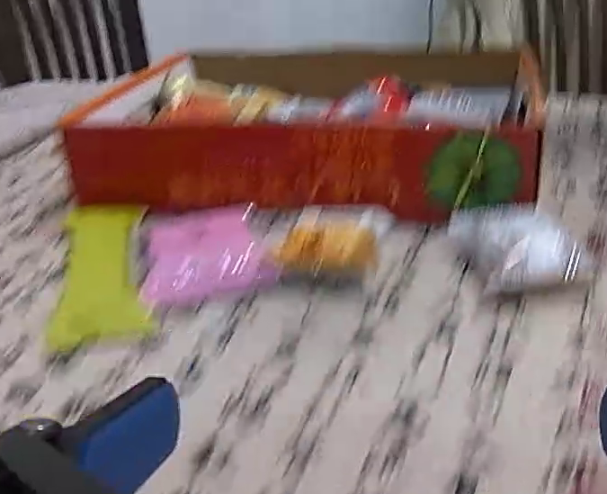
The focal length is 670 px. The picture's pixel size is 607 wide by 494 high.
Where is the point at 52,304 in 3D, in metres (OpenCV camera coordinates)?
(-0.140, 0.032, 0.353)

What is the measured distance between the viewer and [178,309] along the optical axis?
0.339 metres

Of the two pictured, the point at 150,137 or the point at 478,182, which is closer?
the point at 478,182

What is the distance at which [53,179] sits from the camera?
52.8cm

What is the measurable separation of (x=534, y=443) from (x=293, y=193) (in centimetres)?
22.1

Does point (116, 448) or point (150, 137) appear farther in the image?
point (150, 137)

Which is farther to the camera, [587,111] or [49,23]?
[49,23]

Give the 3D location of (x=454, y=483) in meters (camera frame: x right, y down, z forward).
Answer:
(0.051, 0.083, 0.219)

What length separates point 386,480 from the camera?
225 mm

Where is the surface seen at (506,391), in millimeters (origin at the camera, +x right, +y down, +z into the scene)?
(81, 59, 258)

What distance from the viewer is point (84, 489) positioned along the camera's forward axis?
0.244ft

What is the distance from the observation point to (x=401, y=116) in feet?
1.517

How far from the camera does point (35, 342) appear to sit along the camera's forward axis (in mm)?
321

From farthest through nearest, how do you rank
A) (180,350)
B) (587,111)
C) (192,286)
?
1. (587,111)
2. (192,286)
3. (180,350)

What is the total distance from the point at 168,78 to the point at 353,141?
24.9cm

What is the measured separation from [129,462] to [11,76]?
3.415 ft

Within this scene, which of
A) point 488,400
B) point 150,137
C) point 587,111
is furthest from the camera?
point 587,111

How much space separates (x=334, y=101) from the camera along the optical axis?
580 millimetres

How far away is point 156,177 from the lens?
424 mm

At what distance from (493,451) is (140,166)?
289 millimetres

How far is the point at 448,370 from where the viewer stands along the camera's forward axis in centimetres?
27.5

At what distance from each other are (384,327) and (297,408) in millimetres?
65

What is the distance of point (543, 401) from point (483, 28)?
1.043 metres
